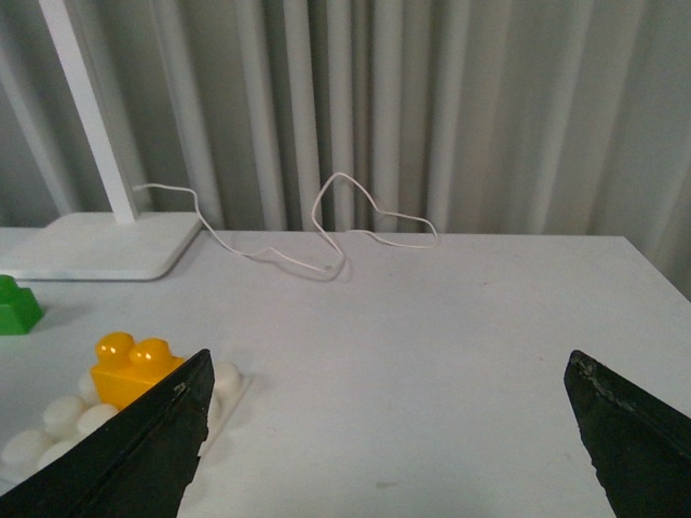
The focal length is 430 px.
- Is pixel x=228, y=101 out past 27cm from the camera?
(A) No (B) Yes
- (B) Yes
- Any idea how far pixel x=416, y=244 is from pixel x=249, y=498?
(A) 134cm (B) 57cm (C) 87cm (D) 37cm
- (D) 37cm
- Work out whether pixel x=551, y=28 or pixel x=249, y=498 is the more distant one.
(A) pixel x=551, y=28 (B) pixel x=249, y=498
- (A) pixel x=551, y=28
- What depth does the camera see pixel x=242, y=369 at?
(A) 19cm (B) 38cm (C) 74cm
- (B) 38cm
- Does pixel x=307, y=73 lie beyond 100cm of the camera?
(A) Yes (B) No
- (B) No
